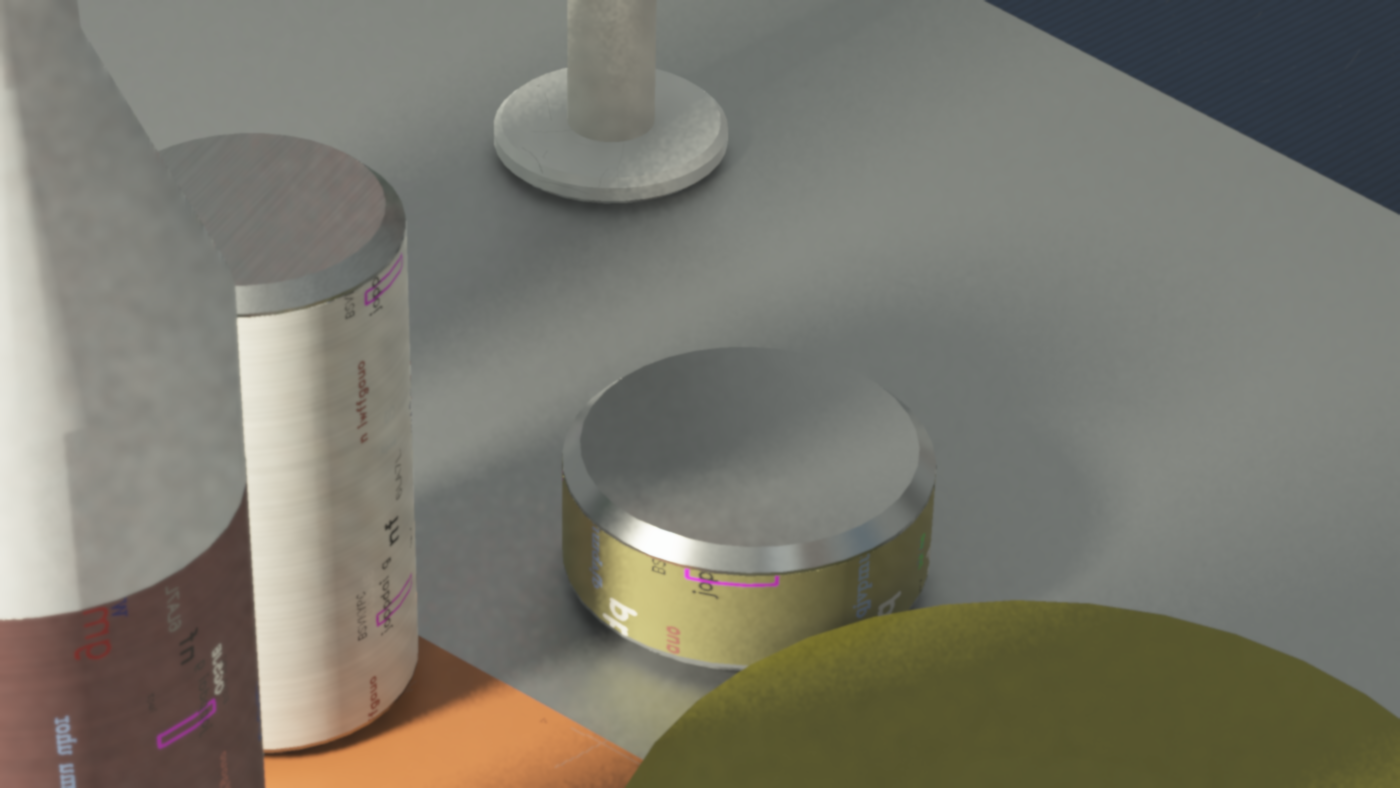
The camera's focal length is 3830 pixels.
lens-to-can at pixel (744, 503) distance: 33.4 inches
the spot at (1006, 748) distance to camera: 32.6 inches
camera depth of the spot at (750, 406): 34.6 inches
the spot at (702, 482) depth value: 33.6 inches
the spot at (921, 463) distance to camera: 34.0 inches
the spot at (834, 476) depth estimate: 33.8 inches
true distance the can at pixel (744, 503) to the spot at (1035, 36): 11.2 inches
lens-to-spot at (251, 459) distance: 30.6 inches
